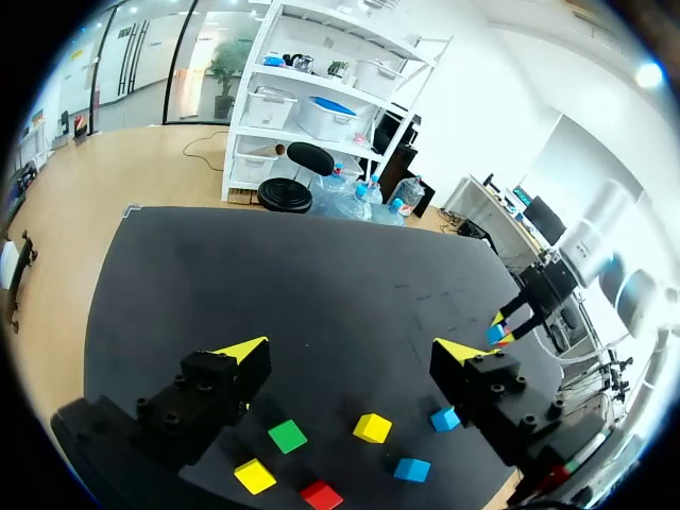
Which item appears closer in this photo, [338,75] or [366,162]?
[338,75]

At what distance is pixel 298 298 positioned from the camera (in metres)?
0.32

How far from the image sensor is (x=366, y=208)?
51.86 inches

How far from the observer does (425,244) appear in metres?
0.57

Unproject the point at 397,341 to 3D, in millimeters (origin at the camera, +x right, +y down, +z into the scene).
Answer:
(76, 131, 335)

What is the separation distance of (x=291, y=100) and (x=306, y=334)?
131.6 cm

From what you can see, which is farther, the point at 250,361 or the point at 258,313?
the point at 258,313

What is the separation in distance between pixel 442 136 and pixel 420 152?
12.78 inches

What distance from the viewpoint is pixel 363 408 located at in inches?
9.48

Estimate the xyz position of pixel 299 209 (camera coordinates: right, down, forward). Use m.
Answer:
(-0.266, -0.257, 1.119)

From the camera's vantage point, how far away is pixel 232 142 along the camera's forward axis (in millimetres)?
1110

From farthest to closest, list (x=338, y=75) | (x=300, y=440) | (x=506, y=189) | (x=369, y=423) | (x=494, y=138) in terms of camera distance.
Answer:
1. (x=506, y=189)
2. (x=494, y=138)
3. (x=338, y=75)
4. (x=369, y=423)
5. (x=300, y=440)

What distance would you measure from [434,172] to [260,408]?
2.70 m

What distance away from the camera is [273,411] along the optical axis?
19.8 cm

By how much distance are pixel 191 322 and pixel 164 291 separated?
64mm

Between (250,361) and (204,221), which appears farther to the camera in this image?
(204,221)

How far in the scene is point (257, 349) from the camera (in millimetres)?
91

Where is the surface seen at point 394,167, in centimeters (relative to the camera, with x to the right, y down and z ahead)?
(39.3, -81.7, 183.8)

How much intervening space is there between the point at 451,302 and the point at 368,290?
0.21 metres

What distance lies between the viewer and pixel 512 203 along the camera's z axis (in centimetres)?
233.7

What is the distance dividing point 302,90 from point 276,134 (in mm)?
507

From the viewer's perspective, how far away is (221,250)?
30.9 cm

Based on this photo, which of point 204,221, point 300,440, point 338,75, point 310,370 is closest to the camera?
point 300,440
